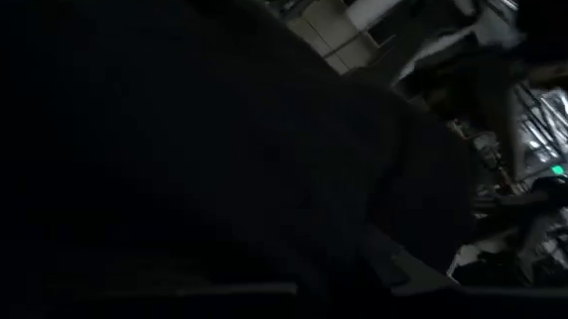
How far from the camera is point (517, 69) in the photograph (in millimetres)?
187

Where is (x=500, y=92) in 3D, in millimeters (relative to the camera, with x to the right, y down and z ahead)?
(127, -40, 184)

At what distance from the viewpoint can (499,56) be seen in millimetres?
190

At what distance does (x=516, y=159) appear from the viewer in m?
0.159

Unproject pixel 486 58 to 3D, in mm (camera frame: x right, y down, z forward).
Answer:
(124, -62, 192)

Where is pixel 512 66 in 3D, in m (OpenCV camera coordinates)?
(0.138, -0.056, 0.187)

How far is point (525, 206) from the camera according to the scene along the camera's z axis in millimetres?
503

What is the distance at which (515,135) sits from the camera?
0.557ft

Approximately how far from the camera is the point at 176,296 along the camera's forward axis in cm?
3.5

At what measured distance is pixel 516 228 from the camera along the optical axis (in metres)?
0.527

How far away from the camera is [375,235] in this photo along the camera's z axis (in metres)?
0.082

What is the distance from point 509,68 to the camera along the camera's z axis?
187mm
